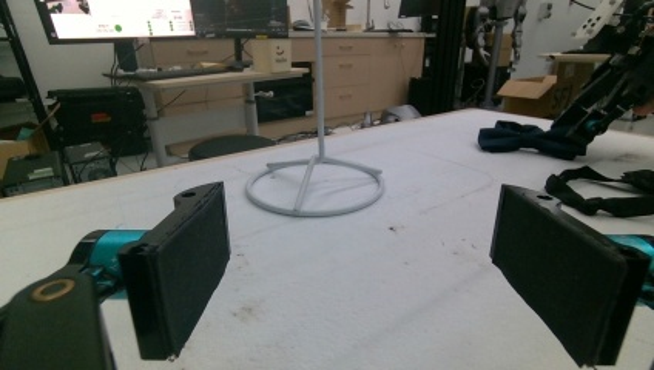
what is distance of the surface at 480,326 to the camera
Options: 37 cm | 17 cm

17 cm

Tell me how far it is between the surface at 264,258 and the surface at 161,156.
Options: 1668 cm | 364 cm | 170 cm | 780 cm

170 cm

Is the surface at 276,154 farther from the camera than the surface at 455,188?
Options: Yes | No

Yes

